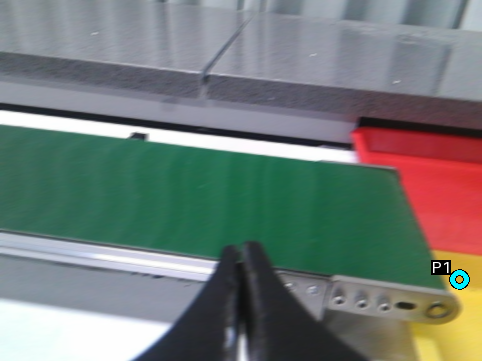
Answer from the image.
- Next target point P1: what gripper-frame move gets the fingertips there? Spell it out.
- Right by nineteen centimetres, down by thirteen centimetres, forward by eighteen centimetres.
